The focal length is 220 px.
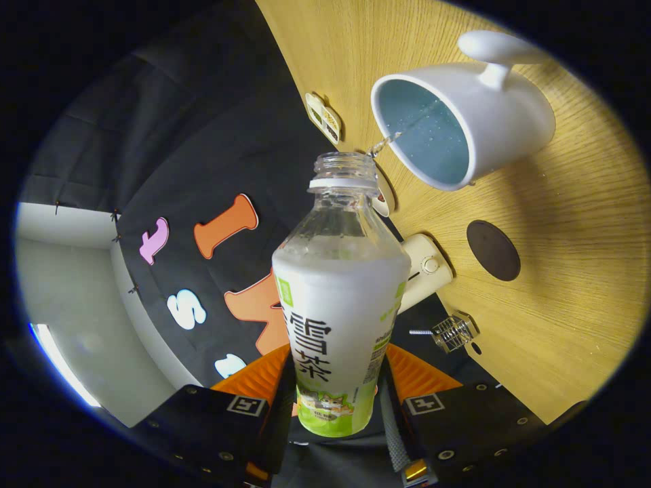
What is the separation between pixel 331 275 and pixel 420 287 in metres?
0.364

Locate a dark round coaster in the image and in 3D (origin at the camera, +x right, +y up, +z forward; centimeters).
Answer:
(493, 250), at (21.7, -0.7, 22.9)

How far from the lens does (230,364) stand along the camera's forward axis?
778 mm

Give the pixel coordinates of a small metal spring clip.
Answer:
(452, 332)

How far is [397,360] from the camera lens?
106mm

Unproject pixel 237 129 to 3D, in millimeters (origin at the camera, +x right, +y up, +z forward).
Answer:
(-386, 570, 790)

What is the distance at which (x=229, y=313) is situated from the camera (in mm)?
767

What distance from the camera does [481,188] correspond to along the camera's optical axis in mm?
194

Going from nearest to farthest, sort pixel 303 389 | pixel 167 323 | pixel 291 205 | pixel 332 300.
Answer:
1. pixel 332 300
2. pixel 303 389
3. pixel 291 205
4. pixel 167 323

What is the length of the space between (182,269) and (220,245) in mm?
260

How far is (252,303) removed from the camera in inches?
28.87

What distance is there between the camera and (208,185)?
80.5cm

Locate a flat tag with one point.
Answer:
(323, 117)

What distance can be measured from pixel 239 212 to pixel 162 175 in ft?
1.976

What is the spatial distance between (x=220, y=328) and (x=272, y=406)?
87.7cm

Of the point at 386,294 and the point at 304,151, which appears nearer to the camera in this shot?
the point at 386,294

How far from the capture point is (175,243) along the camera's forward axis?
0.833m

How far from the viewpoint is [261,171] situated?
0.762 m

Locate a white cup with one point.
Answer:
(494, 125)

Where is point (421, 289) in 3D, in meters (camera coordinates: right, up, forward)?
(0.180, -0.098, 0.383)

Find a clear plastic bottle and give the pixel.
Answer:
(340, 298)

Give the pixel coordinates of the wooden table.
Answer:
(562,285)

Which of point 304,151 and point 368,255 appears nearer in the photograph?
point 368,255
